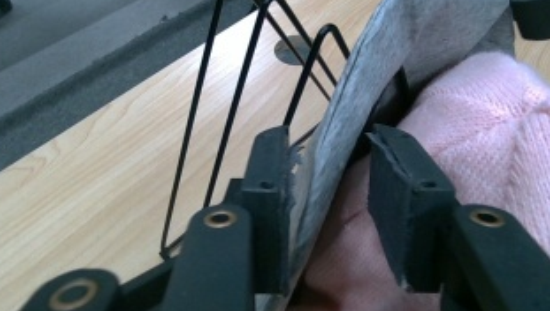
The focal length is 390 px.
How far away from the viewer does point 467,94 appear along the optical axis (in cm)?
11.2

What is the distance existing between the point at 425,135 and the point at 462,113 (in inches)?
0.52

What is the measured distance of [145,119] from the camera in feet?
1.179

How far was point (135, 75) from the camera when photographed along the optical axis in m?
1.235

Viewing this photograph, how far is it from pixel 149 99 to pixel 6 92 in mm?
1116

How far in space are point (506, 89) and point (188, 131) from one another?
16.2cm

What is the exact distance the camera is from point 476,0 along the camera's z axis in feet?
0.439

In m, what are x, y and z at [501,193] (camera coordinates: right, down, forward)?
(0.055, 0.009, 0.091)

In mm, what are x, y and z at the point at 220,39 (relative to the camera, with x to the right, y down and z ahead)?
(-60, -128, 419)

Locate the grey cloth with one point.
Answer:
(411, 37)

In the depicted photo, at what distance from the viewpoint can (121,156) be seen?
1.104ft

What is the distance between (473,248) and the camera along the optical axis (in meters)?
0.060

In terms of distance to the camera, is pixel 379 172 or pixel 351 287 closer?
pixel 379 172

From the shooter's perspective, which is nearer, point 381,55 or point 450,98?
point 381,55

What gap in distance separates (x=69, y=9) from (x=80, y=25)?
4.84 inches

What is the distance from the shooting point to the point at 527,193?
0.086 m

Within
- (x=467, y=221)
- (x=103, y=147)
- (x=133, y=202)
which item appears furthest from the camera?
(x=103, y=147)

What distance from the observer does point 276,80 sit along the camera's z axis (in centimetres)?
38.0
